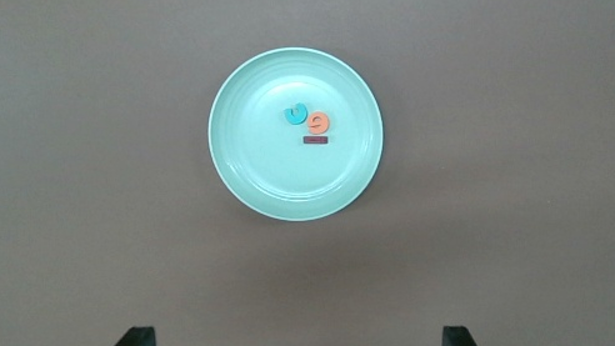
Could you tell me how far to the left or right the green plate at pixel <293, 176> is from the fingers, in m? A rough figure will do.
left 0.04 metres

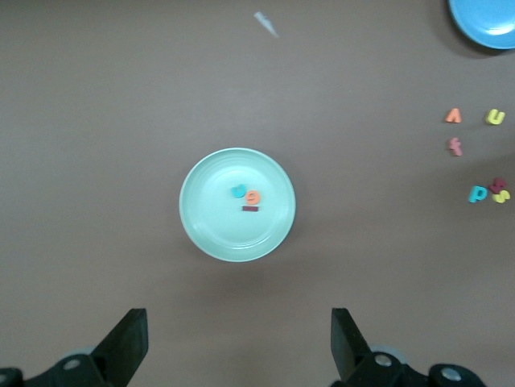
Could you tell me how far to the left or right the green plate at pixel <231, 234> is from the fingers, in m? A rough figure will do.
left 0.04 metres

